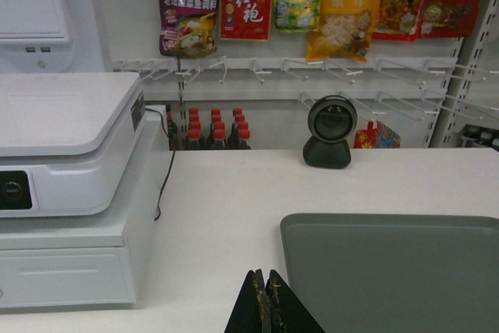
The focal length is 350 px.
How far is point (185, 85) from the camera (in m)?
1.10
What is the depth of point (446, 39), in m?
1.07
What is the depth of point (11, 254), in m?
0.34
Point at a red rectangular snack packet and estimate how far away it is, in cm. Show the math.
Pixel: (246, 12)
Endpoints: (219, 14), (270, 14)
Span in pixels = 270 - 219 = 51 px
Physical span ≈ 14.1 cm
Depth = focal length × physical span / span in pixels = 350 × 14.1 / 51 = 96.8 cm
